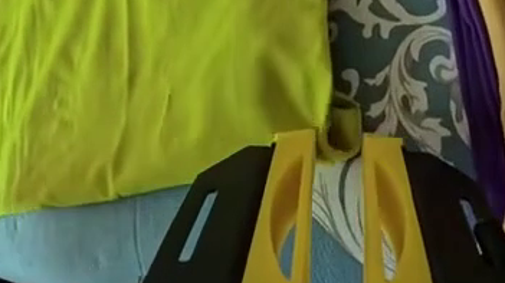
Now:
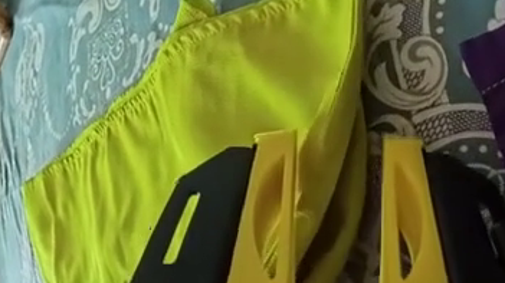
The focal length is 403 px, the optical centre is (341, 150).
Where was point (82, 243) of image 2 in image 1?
[4, 21]
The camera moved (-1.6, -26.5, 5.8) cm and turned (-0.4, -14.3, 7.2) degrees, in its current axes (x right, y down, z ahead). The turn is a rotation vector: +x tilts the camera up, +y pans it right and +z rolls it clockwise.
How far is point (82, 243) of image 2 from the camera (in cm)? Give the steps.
Match in image 1: (4, 21)
Lens distortion: too large to triangulate
Estimated depth ≈ 48.5 cm
